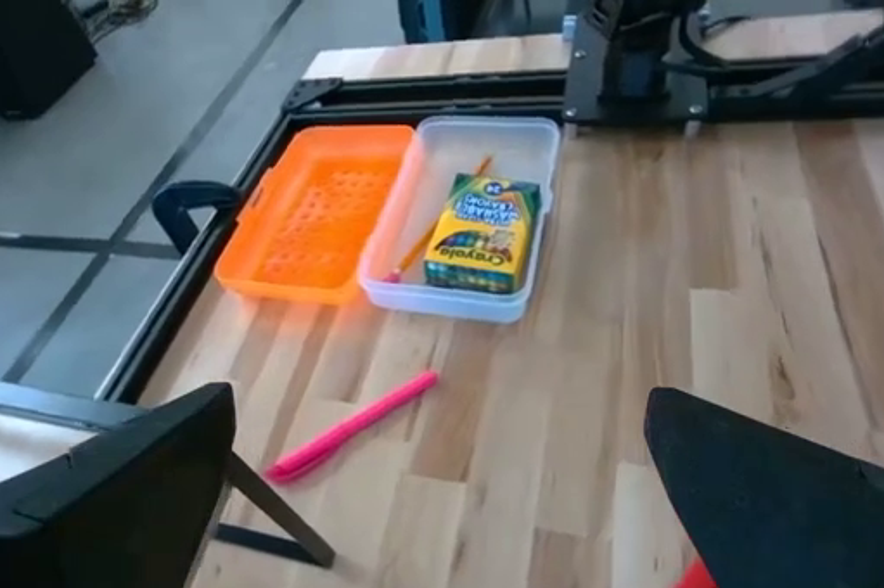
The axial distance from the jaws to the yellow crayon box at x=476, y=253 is 13in.
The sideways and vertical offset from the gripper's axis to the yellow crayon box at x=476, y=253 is 2in right and 2in down.
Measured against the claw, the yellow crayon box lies right.
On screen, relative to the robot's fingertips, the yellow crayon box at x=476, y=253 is higher.
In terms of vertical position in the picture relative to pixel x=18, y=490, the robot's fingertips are further up.
